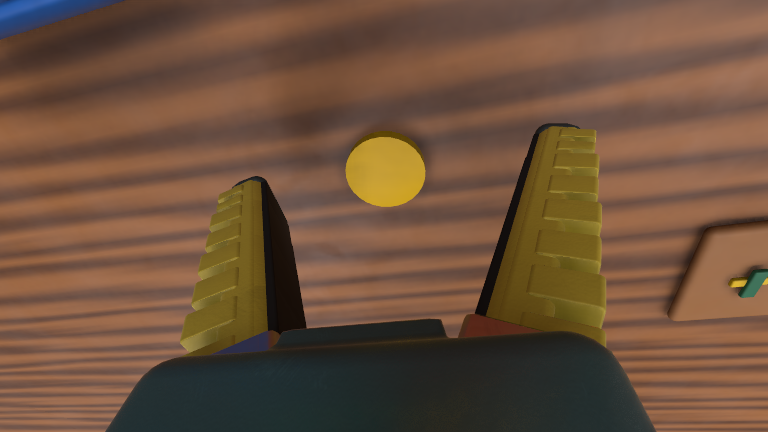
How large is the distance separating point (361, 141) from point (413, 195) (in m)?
0.04

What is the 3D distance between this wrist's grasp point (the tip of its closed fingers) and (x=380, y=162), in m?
0.02

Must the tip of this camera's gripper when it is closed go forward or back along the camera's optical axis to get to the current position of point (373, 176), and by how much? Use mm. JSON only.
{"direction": "forward", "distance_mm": 23}

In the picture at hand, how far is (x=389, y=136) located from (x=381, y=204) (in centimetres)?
3.8

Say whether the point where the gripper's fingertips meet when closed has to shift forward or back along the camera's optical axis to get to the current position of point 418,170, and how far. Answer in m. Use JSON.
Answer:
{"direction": "forward", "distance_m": 0.022}

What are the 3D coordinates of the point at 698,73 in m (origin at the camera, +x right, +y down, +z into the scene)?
(0.129, -0.058, 0.135)

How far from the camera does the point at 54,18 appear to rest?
123 millimetres

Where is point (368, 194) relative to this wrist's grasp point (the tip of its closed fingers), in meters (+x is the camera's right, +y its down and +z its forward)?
(-0.013, 0.003, 0.031)

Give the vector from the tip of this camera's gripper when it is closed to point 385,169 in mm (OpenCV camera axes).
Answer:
(-4, -8, 21)

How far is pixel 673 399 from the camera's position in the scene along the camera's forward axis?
0.967 feet

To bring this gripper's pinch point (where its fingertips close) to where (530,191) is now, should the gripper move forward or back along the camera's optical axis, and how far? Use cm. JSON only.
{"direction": "back", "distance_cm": 4.9}

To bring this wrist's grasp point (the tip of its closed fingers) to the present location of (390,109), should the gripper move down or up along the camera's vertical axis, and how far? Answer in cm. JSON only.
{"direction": "up", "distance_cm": 3.5}

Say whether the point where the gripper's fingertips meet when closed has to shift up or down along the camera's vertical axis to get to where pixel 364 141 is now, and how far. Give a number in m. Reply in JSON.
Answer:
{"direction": "up", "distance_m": 0.021}

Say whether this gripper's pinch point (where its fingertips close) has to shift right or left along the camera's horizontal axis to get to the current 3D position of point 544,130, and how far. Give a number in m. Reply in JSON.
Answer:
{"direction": "right", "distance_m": 0.052}

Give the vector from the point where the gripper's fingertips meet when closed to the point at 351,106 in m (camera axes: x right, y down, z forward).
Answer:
(-0.020, -0.036, 0.013)

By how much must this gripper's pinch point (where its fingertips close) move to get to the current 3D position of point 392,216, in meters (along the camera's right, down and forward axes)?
(0.000, 0.015, 0.050)

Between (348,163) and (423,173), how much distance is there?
37mm

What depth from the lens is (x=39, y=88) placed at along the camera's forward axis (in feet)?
0.51

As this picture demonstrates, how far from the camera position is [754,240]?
0.572 feet

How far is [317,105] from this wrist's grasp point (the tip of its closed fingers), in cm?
5.3
